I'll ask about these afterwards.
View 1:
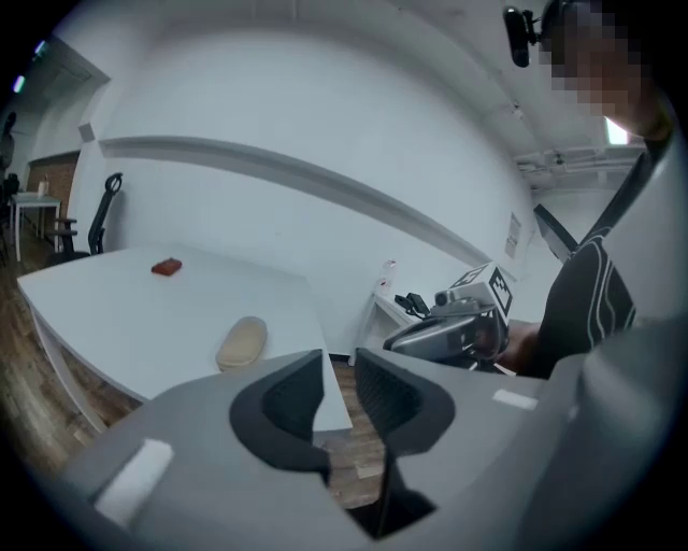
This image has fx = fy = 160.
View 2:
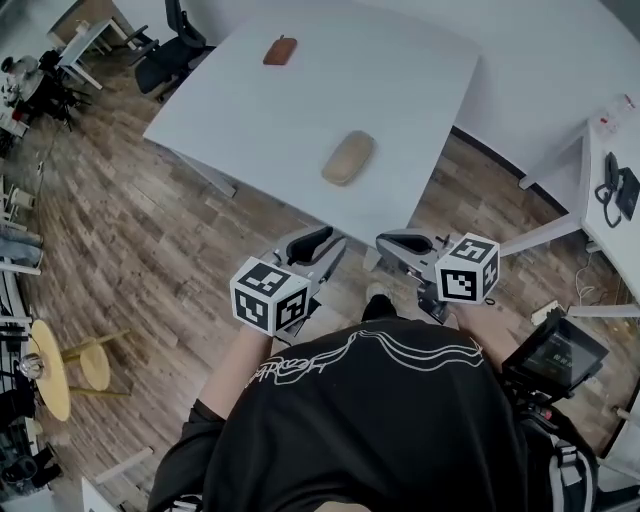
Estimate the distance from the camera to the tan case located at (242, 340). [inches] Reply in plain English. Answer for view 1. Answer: It's 10.2 inches away.
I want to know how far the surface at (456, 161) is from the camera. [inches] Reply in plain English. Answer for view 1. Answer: The surface at (456, 161) sits about 42.7 inches away.
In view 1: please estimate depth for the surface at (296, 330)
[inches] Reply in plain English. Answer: Around 17.8 inches.
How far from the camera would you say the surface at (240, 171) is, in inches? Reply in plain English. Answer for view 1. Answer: Roughly 34.2 inches.
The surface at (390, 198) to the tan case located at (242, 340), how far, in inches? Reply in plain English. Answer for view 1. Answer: Roughly 44.7 inches in a straight line.
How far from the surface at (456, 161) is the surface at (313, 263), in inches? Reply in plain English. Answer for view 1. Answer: Roughly 59.2 inches in a straight line.
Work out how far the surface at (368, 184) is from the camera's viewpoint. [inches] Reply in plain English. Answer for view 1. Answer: The camera is 38.1 inches from the surface at (368, 184).
